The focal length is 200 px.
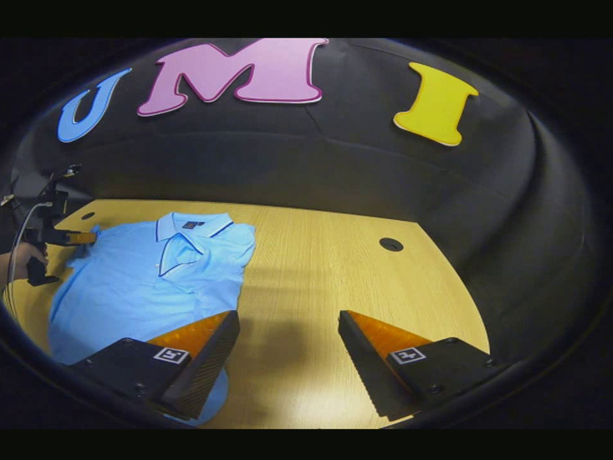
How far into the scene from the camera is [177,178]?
0.413 m

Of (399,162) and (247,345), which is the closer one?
(247,345)

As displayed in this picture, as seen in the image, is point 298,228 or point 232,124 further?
point 298,228

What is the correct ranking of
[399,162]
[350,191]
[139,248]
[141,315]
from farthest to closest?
[350,191]
[399,162]
[139,248]
[141,315]

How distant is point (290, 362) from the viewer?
17.5 centimetres

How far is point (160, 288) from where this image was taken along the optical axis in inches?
8.78

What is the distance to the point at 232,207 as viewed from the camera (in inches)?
18.79

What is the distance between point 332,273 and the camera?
327 millimetres

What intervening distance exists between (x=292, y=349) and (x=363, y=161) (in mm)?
421

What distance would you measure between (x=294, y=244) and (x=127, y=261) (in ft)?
1.156

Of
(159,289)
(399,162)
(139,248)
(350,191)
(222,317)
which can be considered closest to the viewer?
(222,317)

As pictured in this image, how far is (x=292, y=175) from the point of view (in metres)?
0.435

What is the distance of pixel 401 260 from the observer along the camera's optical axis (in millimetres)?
382

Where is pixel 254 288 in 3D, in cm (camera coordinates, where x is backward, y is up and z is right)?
(-27.1, -9.9, -7.7)

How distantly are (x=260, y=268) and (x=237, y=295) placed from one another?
0.073 meters

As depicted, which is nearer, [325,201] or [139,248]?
[139,248]

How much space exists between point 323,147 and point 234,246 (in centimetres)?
29.1

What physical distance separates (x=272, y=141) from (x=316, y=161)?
108 mm

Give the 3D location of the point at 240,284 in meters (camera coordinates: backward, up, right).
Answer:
(-0.270, -0.093, -0.099)

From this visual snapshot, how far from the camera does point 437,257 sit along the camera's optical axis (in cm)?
41.5

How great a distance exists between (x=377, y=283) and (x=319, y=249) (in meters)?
0.135

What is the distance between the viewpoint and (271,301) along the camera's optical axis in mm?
256

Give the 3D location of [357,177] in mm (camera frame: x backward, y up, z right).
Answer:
(-433, 143, 122)
